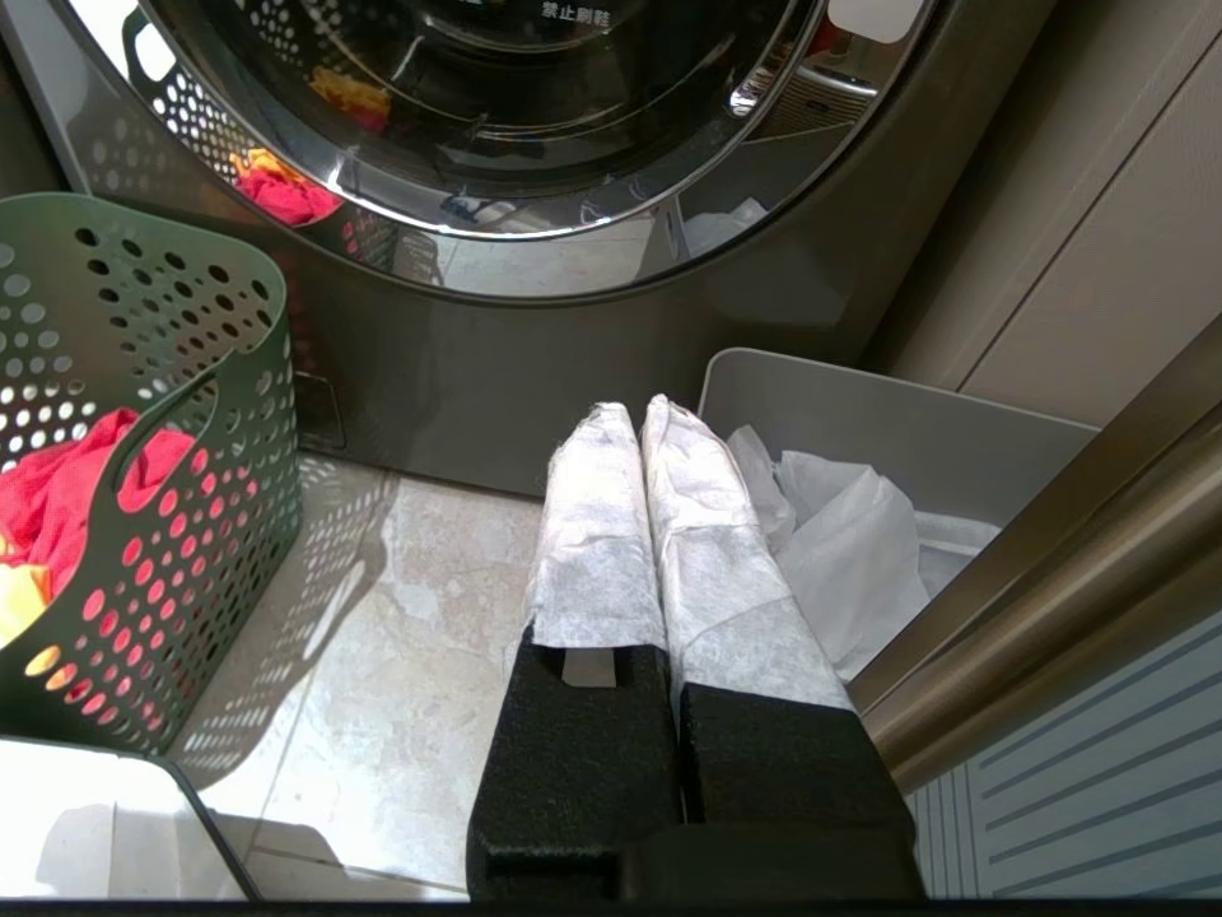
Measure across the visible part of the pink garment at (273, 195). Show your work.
Physical size ≈ 7.1 cm
Edges: (235, 185), (331, 212)
Size in the image = √((331 − 235)² + (212 − 185)²) = 100 px
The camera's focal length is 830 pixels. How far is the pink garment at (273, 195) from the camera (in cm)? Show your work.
Distance = focal length × physical size ÷ size in the image = 830 × 7.1 ÷ 100 = 58.9 cm
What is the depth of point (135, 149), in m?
0.61
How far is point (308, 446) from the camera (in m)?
0.87
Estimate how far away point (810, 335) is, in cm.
65.5
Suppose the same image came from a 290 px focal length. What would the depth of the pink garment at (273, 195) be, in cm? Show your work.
Distance = focal length × physical size ÷ size in the image = 290 × 7.1 ÷ 100 = 20.6 cm
